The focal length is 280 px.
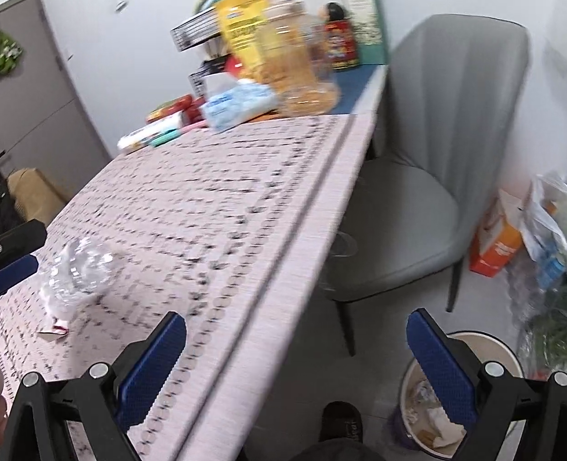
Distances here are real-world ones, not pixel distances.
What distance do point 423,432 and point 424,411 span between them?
0.053m

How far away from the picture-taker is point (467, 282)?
2.884ft

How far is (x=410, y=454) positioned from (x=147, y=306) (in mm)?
825

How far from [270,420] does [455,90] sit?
1085mm

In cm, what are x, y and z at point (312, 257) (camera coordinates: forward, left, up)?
(23.4, -2.4, -2.2)

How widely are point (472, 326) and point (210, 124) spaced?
3.249ft

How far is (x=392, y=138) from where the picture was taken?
0.770 m

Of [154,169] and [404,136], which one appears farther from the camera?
[404,136]

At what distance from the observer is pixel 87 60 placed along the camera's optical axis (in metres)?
1.123

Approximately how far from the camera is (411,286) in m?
0.949

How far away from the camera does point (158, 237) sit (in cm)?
31.6

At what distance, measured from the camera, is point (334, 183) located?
0.984ft

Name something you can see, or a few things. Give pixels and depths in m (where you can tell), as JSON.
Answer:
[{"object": "clear jar", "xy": [300, 56]}, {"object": "grey chair", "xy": [432, 175], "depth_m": 0.707}, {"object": "cream trash bin", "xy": [423, 405], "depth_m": 0.503}]

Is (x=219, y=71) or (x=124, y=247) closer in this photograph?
(x=124, y=247)

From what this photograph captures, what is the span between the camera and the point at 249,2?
0.486 m

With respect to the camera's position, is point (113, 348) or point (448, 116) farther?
point (448, 116)

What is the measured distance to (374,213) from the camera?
2.182 feet

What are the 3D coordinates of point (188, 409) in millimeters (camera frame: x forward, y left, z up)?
(160, 68, -125)
